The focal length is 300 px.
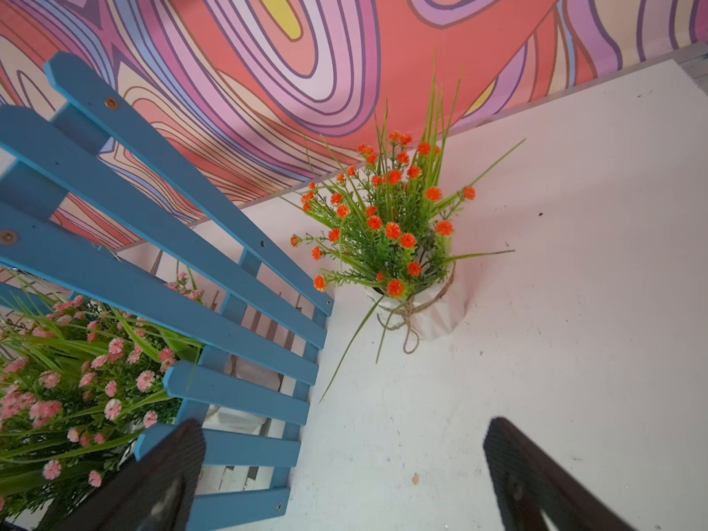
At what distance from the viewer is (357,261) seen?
211 mm

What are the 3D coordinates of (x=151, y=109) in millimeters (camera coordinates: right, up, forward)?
(-321, 231, 463)

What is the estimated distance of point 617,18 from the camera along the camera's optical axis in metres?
0.344

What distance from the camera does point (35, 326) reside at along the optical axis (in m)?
0.276

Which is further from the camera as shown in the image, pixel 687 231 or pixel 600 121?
pixel 600 121

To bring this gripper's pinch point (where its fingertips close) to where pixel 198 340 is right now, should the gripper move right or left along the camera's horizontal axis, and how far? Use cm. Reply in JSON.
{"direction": "left", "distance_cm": 11.0}

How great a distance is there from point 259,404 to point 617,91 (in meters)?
0.500

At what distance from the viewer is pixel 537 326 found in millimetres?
272

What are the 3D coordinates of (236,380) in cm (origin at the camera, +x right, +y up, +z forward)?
(-9.5, -8.7, 23.8)

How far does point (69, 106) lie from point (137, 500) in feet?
0.602

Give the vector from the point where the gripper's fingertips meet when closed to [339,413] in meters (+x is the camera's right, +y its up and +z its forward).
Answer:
(-0.014, -0.094, 0.214)

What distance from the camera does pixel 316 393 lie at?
13.01 inches

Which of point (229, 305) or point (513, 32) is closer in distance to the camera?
point (229, 305)

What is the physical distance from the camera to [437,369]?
0.953ft

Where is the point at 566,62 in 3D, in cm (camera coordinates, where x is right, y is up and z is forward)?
(26.8, 23.9, 38.1)

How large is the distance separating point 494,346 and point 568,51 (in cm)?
35.6

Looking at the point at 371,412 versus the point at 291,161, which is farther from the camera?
the point at 291,161

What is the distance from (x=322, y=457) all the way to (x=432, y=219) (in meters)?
0.241

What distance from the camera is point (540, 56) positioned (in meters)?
0.378

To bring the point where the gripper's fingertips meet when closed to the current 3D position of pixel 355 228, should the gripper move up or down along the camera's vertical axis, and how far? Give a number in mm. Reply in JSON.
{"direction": "up", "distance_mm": 76}

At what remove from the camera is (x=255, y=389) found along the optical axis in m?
0.256

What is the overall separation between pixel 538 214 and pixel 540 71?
20.2 cm

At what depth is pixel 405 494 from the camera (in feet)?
0.834

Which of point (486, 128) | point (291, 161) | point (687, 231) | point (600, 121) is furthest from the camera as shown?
point (291, 161)

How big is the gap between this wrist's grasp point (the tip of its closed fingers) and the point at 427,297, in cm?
16.0

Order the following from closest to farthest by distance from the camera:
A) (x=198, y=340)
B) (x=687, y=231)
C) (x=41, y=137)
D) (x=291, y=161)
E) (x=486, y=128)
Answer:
(x=41, y=137) < (x=198, y=340) < (x=687, y=231) < (x=486, y=128) < (x=291, y=161)

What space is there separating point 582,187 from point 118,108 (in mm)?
400
